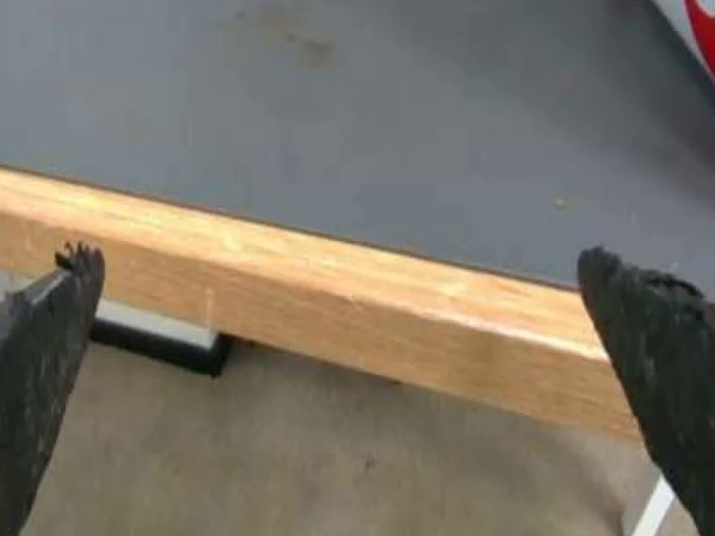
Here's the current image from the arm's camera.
Tell me which of the spot at pixel (616, 342) and the spot at pixel (130, 449) is more distant from the lens.
Answer: The spot at pixel (130, 449)
Find the depth of the spot at pixel (84, 453).
Answer: 42.1 in
How far away does the spot at pixel (2, 229) sit from the point where this was shot?
Answer: 7.7 in
Given the spot at pixel (258, 482) and the spot at pixel (457, 38), return the one closer to the camera.
Answer: The spot at pixel (457, 38)
Checking: how far is the spot at pixel (130, 449) from the spot at pixel (616, 342)?
Answer: 44.0 in
